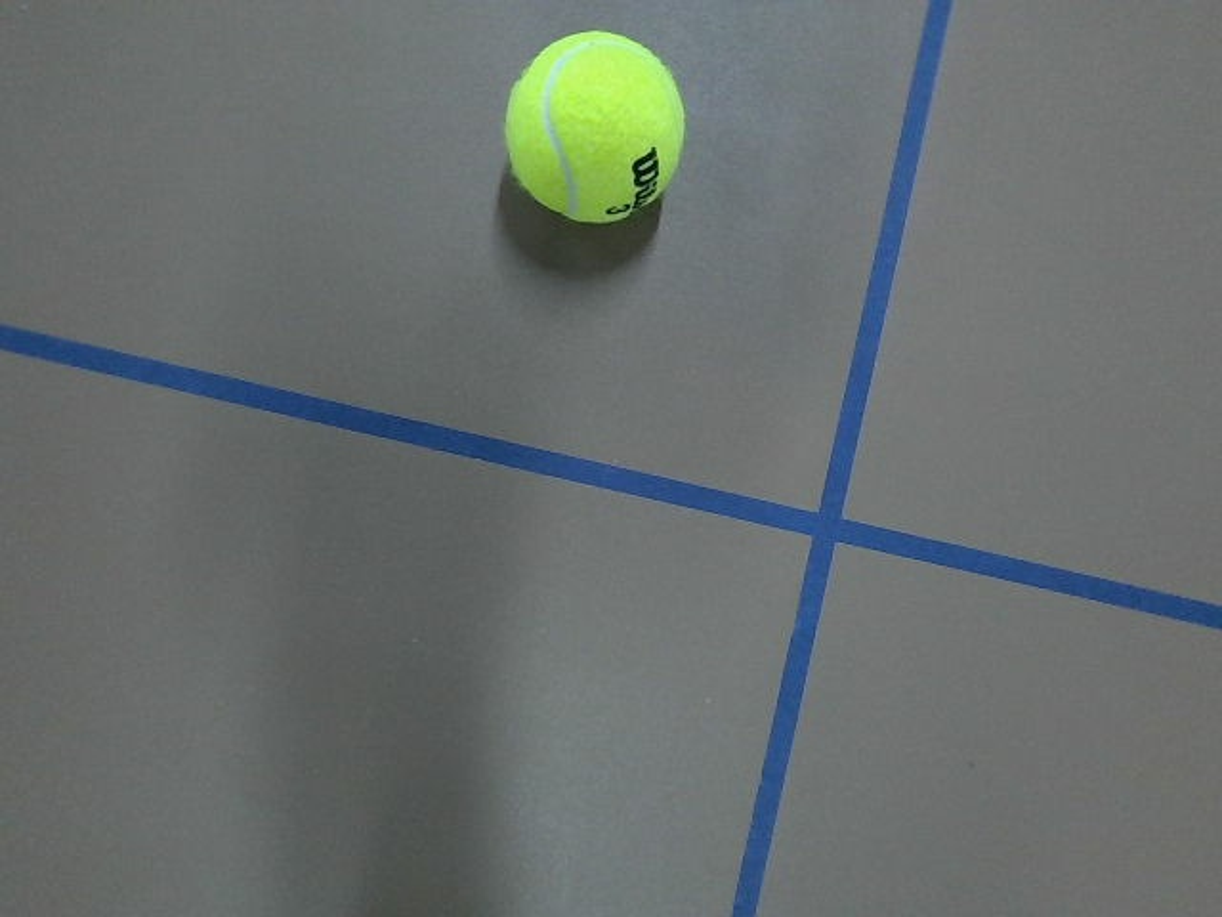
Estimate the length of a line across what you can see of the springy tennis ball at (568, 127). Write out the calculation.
Physical span ~ 6.6 cm
Edges: (506, 127), (684, 127)
Apparent span = 684 - 506 = 178 px
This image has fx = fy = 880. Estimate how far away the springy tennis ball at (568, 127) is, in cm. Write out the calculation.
Distance from the camera = focal length * physical span / apparent span = 880 * 6.6 / 178 = 32.6 cm
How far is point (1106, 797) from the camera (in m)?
0.376
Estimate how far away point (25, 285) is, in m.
0.357
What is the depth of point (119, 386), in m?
0.358
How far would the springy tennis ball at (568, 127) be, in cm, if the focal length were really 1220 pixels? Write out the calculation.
Distance from the camera = focal length * physical span / apparent span = 1220 * 6.6 / 178 = 45.2 cm
